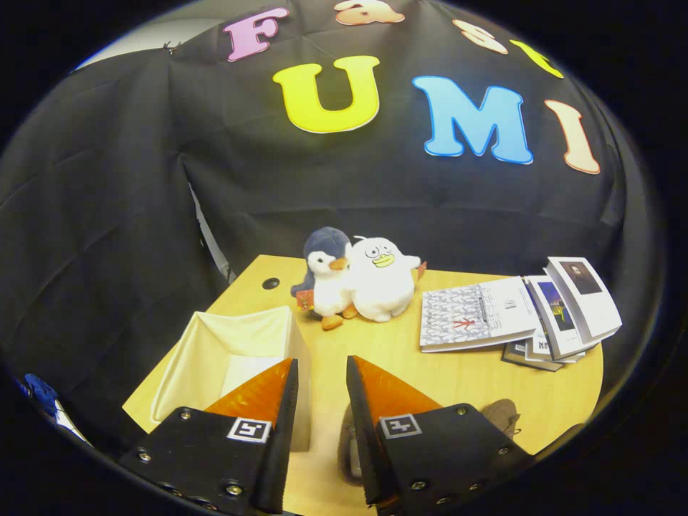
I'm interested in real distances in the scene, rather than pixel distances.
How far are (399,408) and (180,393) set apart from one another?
1.169ft

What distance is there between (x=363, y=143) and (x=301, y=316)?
0.573 metres

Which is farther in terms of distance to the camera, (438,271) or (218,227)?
(218,227)

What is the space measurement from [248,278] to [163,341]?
55.8 centimetres

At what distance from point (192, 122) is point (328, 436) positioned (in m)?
1.180

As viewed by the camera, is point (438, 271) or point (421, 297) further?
point (438, 271)

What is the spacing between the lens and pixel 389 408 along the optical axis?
81 millimetres

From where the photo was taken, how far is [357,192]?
0.698 m

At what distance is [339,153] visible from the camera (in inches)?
25.27

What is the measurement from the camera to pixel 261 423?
2.39 inches

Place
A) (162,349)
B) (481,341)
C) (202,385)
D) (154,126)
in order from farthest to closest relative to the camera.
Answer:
(162,349), (154,126), (481,341), (202,385)

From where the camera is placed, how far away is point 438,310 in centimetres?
46.8

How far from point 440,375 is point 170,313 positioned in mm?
1010

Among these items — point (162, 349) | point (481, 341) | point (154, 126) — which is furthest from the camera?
point (162, 349)

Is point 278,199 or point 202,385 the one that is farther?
point 278,199

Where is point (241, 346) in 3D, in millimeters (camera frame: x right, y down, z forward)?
(-200, 202, 404)

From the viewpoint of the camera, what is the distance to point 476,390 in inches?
12.79

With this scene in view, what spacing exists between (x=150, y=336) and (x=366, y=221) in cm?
100.0

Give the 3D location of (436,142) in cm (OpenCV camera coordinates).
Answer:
(26.7, -37.0, 54.7)

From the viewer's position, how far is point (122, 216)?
1.787ft

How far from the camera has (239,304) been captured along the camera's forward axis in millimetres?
626

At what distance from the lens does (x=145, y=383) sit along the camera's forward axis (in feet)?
1.139

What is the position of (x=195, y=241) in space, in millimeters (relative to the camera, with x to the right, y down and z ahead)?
(-651, -93, 887)
